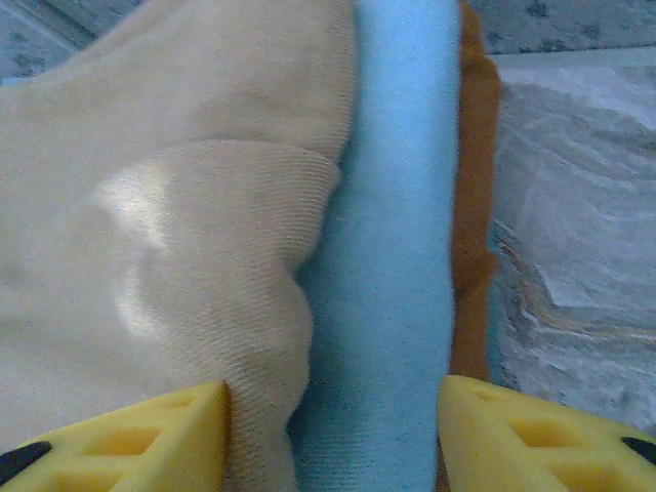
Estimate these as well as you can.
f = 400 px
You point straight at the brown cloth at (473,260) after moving five centimetres to the right and zero centimetres up.
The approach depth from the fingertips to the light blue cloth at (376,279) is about three centimetres.
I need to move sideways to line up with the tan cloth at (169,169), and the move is five centimetres to the left.
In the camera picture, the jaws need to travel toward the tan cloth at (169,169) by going up.
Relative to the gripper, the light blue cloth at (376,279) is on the right.
